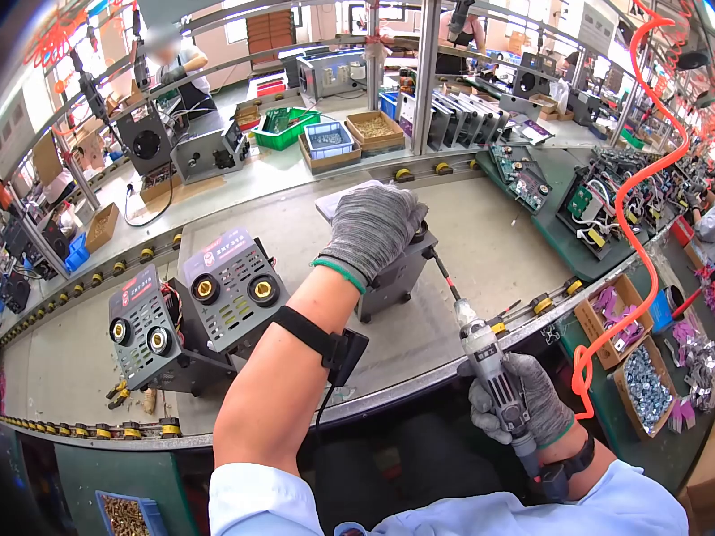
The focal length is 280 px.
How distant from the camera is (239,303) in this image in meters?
0.314

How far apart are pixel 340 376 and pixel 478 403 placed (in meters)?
0.164

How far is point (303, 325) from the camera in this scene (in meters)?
0.255

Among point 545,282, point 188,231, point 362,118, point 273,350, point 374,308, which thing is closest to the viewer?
point 273,350

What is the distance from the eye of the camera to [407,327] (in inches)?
19.90

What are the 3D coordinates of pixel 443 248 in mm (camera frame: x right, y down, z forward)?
(234, -53, 722)

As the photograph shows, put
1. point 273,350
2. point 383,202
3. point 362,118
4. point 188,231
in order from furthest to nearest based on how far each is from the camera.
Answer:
point 362,118 → point 188,231 → point 383,202 → point 273,350

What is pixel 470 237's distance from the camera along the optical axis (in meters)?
0.730

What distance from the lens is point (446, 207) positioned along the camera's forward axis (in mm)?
836

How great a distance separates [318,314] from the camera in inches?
10.29

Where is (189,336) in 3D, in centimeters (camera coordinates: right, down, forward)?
(-25.9, 10.3, 35.3)

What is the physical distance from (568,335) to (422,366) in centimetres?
34.2

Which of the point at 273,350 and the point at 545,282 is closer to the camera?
the point at 273,350

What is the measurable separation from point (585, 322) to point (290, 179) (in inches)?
35.23

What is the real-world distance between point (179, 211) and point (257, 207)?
1.031ft

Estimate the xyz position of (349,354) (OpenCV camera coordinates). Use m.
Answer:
(-0.010, 0.100, 0.308)

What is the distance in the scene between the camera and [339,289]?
10.79 inches

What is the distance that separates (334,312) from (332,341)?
2.9 centimetres

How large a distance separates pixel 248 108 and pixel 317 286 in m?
1.591

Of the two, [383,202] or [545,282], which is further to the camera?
[545,282]

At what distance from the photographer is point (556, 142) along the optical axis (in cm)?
93.0

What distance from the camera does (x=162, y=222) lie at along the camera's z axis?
29.26 inches

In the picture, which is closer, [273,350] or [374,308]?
[273,350]
